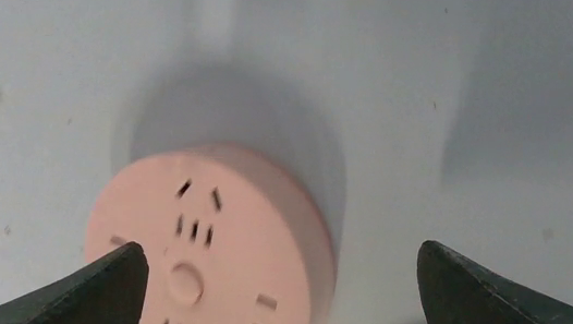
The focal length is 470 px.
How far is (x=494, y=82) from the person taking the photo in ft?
0.494

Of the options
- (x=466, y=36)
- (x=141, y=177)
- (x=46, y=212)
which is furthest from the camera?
(x=46, y=212)

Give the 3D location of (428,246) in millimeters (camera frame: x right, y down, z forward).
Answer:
(42, 25, 138)

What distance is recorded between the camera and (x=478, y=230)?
0.522ft

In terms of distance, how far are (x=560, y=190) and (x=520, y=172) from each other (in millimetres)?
13

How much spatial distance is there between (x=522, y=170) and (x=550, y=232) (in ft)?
0.073

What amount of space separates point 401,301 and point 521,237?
0.048 metres

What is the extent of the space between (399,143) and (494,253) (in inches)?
1.95

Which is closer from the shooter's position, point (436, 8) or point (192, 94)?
point (436, 8)

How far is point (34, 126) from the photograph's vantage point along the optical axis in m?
0.227

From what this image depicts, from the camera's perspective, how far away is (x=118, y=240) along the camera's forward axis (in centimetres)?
18.2

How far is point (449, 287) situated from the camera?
0.116 m

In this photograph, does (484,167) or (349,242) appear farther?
(349,242)

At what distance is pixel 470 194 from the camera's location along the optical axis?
15.8cm

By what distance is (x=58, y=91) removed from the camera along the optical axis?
218mm

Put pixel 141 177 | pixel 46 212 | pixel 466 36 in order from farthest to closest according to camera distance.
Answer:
pixel 46 212, pixel 141 177, pixel 466 36

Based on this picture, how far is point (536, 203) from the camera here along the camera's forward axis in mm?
151

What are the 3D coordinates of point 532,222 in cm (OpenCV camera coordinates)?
(8.0, 2.0, 15.2)

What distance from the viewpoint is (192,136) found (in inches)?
7.68

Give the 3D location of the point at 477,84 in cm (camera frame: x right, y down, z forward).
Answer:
(6.1, -2.5, 15.2)

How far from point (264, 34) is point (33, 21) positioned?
11.6cm

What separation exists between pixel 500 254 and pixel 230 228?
0.093 metres

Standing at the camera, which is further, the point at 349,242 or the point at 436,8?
the point at 349,242
